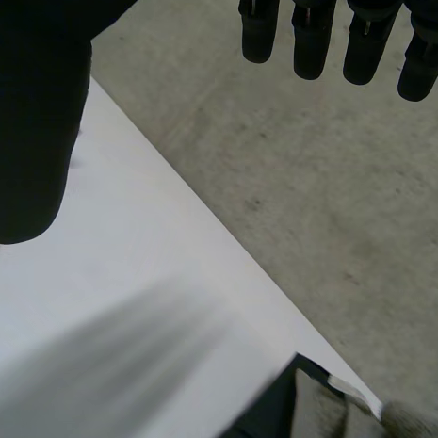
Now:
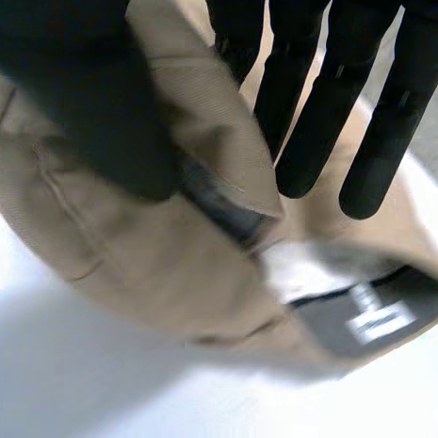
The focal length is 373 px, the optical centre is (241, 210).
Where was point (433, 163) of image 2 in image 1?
[235, 225]
